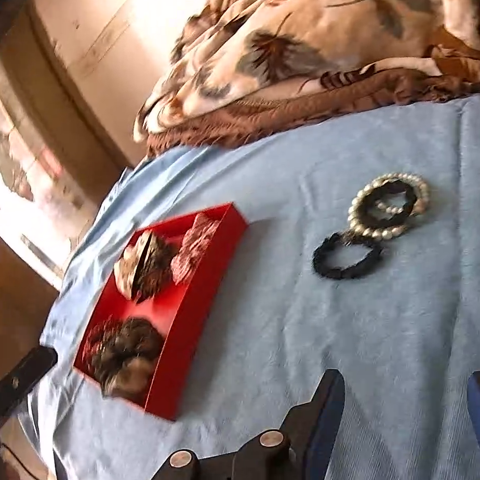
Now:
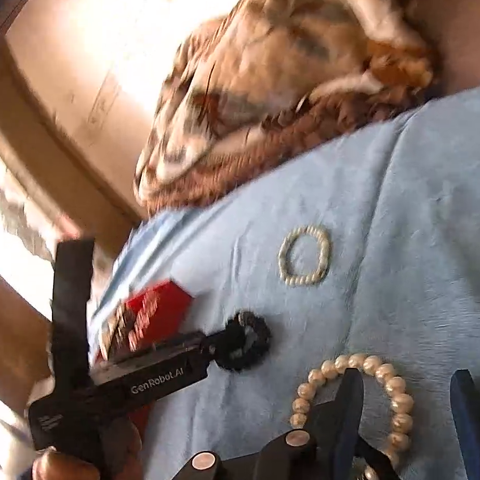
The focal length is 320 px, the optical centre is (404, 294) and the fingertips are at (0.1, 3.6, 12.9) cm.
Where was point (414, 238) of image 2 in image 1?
out of view
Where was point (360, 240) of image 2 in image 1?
[453, 194]
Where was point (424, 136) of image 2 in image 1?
out of view
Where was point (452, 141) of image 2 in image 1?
out of view
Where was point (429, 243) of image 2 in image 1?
out of view
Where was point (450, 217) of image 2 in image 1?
out of view
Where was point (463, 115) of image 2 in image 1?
out of view
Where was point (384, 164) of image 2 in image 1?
[456, 139]
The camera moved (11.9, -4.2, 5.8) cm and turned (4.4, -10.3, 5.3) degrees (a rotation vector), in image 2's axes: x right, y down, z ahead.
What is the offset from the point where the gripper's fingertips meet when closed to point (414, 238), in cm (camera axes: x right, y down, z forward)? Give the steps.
Same point in image 1: out of view, so can't triangulate
Depth ~ 19.2 cm
Right of the camera = (x - centre x) * depth / focal length = (414 - 404) * 19.2 / 320 = 0.6 cm
Down from the camera = (y - centre y) * depth / focal length = (238 - 294) * 19.2 / 320 = -3.4 cm
Offset = (right, down, depth) - fingertips = (0.6, -3.4, 19.2) - (0.1, 3.6, 12.9) = (0.5, -7.0, 6.3) cm
Between the fingers? no
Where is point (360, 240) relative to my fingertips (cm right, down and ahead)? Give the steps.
Same point in image 1: (453, 194)
Lens distortion: small
Without the rotation = (453, 194) rotated by (-4.4, 10.3, -5.3) degrees = (504, 210)
Shift in x = 504 - 360 = 144 px
Pixels from centre = 504 - 404 = 100 px
Depth = (focal length * move right - pixels from centre * move ahead) / shift = (320 * 11.9 - 100 * 5.8) / 144 = (3808 - 580) / 144 = 3228 / 144 = 22.4 cm
Right of the camera ~ -3.2 cm
Down from the camera ~ -3.9 cm
Offset = (right, down, depth) - fingertips = (-3.2, -3.9, 22.4) - (0.1, 3.6, 12.9) = (-3.3, -7.5, 9.5) cm
Between the fingers? no
